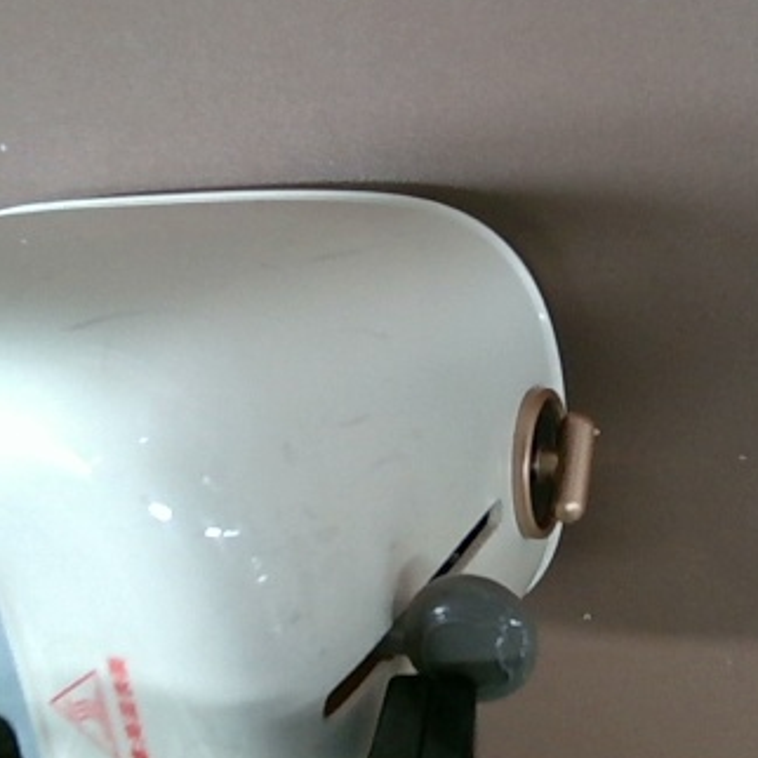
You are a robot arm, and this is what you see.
If the camera's near clipping plane were pushed steadily outward, which of the tan dial or the round grey toaster button at (469, 641) would get clipped first?
[1] the tan dial
[2] the round grey toaster button
2

Ranked by vertical place in the image, with rank 1 nearest the top edge, which of the tan dial or the round grey toaster button at (469, 641) has the lower-numbered rank?
[1] the round grey toaster button
[2] the tan dial
2

Someone says the tan dial is nearer to the camera than the round grey toaster button at (469, 641). Are they right?
[1] no
[2] yes
1

Which way does the tan dial travel if it's shoved inward, toward the photo's middle, left or right?
[1] right
[2] left
2

